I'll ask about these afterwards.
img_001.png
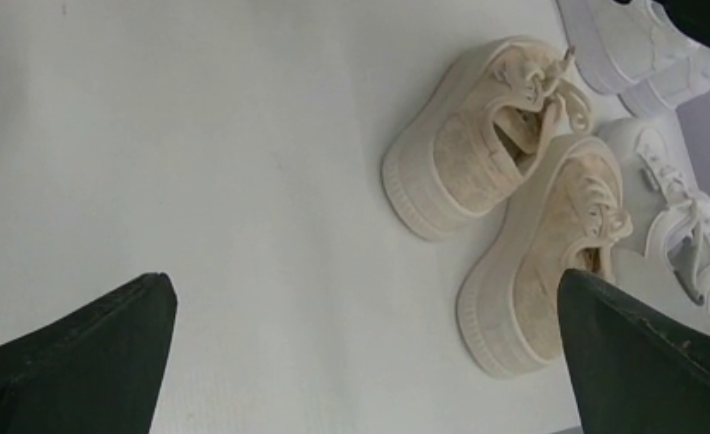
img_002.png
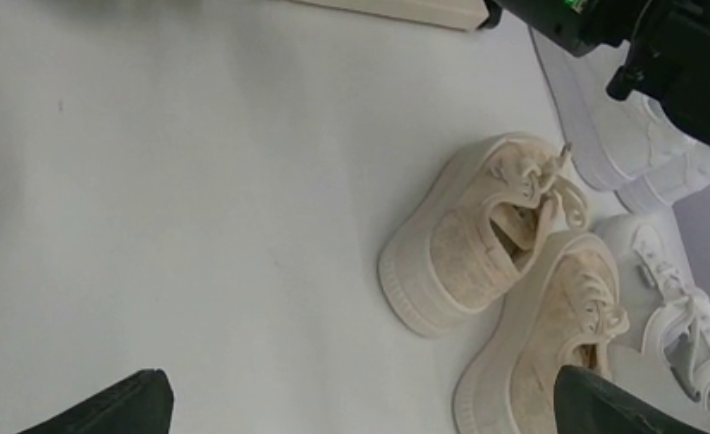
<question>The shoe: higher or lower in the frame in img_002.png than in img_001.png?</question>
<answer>Lower.</answer>
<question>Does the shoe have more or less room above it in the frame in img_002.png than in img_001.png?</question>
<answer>More.</answer>
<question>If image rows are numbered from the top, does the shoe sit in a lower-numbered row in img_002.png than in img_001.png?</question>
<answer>No.</answer>
